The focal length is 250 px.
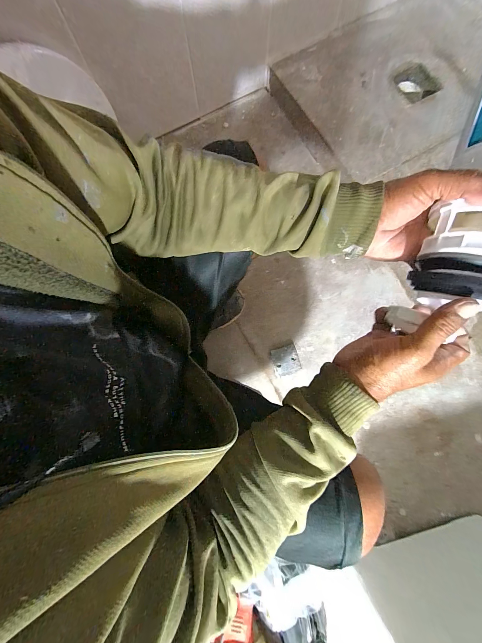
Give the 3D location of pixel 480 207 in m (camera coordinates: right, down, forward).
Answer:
(0.219, -0.104, 0.233)

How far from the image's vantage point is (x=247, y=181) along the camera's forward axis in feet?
0.894

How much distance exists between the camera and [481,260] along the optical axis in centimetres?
23.4

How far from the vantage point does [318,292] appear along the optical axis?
756mm

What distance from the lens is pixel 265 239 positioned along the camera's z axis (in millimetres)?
300

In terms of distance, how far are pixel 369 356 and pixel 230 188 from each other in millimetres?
232

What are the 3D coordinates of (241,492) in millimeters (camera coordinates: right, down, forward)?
(1, 176, 263)

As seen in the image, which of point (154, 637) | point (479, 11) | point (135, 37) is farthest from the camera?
point (479, 11)

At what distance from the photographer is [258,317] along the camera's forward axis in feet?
2.449

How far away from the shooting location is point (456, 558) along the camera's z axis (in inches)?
18.70

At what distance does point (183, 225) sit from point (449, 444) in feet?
2.506

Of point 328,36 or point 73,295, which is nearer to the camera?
point 73,295

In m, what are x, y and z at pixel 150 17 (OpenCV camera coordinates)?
(-0.198, -0.669, 0.559)

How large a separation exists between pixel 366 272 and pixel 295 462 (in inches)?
26.96

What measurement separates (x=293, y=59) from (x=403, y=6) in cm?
41.9

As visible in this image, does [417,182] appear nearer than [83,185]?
No

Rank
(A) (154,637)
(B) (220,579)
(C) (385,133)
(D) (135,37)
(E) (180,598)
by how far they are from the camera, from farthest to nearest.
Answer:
1. (C) (385,133)
2. (D) (135,37)
3. (B) (220,579)
4. (E) (180,598)
5. (A) (154,637)

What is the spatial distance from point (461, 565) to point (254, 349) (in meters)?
0.577

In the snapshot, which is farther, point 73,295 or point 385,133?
point 385,133

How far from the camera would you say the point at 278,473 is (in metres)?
0.255

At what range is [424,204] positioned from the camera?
251 millimetres

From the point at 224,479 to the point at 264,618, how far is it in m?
0.442

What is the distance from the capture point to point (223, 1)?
0.596 metres
